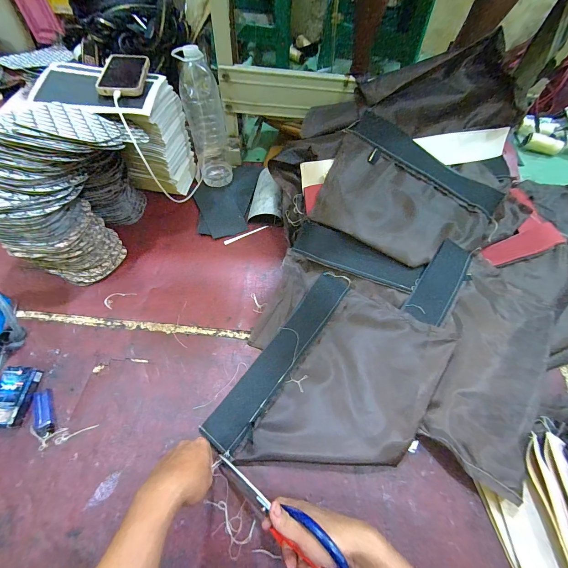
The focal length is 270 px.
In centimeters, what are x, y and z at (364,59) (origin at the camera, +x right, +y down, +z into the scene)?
(29.8, -83.6, 102.0)

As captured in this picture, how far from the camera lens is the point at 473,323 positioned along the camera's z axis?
2.022 feet

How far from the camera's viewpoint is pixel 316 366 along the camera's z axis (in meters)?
0.533

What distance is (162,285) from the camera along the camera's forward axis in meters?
0.638

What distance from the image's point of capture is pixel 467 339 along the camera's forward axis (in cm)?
59.7

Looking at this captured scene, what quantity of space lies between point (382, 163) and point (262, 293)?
1.386 ft

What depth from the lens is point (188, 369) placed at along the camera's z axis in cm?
53.9

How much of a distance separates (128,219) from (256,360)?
0.491 m

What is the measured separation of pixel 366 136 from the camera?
0.683m

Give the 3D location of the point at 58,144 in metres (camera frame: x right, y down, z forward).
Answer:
(-0.371, -0.228, 0.450)

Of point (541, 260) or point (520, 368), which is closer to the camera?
point (520, 368)

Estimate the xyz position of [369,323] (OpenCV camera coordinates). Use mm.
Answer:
(184, 84, 592)

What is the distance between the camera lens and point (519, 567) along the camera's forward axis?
0.426m

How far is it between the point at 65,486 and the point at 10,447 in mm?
126

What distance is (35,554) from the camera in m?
0.404

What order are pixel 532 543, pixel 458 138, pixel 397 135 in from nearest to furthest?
pixel 532 543
pixel 397 135
pixel 458 138

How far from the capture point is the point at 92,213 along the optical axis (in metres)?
0.594

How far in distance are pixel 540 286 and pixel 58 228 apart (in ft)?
3.527

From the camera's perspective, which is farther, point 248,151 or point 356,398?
point 248,151

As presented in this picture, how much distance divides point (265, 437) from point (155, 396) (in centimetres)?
21.9

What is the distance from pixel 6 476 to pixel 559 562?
0.869m

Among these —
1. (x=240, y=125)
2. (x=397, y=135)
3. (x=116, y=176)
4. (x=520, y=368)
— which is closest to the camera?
(x=520, y=368)

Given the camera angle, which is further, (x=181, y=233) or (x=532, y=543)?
(x=181, y=233)
